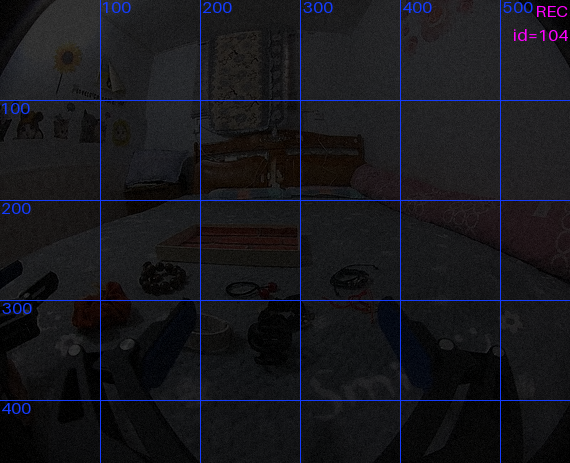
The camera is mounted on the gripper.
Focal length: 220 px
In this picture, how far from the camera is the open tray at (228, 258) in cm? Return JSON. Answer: {"result_cm": 43.7}
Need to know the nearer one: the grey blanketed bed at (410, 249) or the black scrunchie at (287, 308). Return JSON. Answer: {"result": "black scrunchie"}
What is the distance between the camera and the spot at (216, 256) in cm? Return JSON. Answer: {"result_cm": 43.8}
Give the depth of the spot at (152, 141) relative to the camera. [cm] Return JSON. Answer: {"result_cm": 212.2}
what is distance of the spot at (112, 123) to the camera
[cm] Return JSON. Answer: {"result_cm": 147.8}
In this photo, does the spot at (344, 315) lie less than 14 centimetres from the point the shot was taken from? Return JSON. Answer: {"result": false}
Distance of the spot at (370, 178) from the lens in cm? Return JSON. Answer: {"result_cm": 168.4}
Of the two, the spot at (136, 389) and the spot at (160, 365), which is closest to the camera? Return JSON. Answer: {"result": "spot at (136, 389)"}
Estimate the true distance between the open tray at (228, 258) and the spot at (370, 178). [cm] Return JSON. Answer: {"result_cm": 157.2}
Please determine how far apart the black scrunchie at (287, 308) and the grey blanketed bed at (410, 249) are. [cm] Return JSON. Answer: {"result_cm": 38.2}
